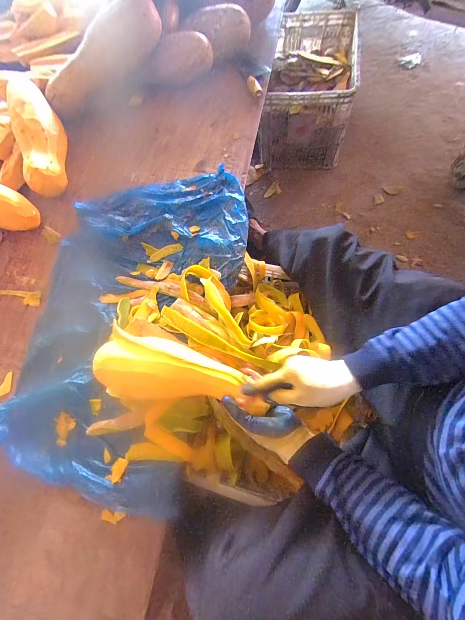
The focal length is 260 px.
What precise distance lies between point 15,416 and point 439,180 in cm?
152.0

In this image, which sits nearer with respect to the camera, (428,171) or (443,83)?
(428,171)

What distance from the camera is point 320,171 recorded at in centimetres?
116.0

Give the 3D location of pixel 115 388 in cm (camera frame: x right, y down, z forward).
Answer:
(-20.6, 13.7, 46.2)

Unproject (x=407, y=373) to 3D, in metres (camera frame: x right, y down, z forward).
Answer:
(0.240, 0.087, 0.350)

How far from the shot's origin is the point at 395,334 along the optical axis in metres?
0.377

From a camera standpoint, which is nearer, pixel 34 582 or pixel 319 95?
pixel 34 582

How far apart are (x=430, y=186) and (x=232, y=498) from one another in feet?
4.176

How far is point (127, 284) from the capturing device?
61.7cm

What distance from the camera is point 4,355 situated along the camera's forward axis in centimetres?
60.3

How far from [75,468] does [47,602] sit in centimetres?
18.1

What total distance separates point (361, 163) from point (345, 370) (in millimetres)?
1132

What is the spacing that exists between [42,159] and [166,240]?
15.87 inches

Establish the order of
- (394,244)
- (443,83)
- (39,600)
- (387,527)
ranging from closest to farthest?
(387,527), (39,600), (394,244), (443,83)

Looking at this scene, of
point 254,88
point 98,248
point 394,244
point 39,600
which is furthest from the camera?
point 394,244

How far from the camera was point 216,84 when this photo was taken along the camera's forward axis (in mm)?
867

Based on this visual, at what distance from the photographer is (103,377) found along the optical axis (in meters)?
0.456

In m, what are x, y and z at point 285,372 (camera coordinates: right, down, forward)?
(0.080, 0.094, 0.393)

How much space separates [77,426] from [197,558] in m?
0.316

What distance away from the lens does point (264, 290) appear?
2.268ft

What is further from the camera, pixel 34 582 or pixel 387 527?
pixel 34 582

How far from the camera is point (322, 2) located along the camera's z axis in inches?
65.73

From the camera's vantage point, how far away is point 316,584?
0.994ft
